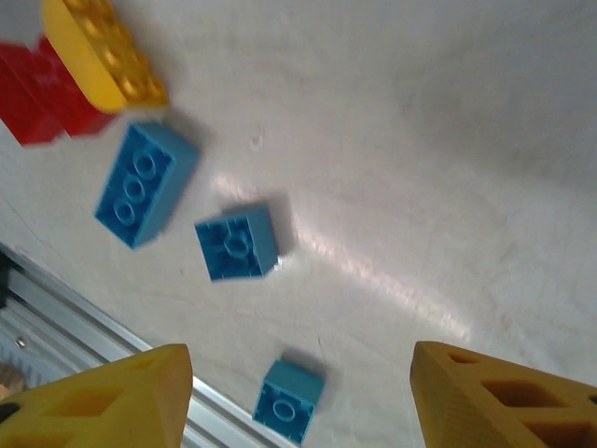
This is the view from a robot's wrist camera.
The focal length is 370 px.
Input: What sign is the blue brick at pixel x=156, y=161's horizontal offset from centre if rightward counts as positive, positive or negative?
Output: negative
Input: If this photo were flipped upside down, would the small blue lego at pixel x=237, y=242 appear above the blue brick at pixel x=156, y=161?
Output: yes
